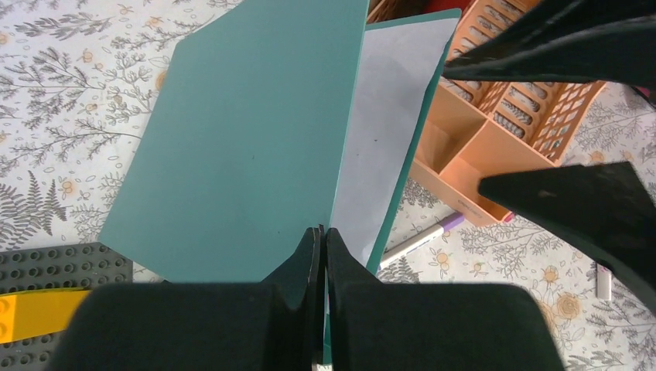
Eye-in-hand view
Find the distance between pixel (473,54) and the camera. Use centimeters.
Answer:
Looks like 15.9cm.
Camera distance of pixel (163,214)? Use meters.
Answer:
0.258m, roughly.
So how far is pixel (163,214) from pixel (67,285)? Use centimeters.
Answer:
Looks like 16.9cm.
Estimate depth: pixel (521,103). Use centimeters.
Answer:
Somewhere near 43.6cm.
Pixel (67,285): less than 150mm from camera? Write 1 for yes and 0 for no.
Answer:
0
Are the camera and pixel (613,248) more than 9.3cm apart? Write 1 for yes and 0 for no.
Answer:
1
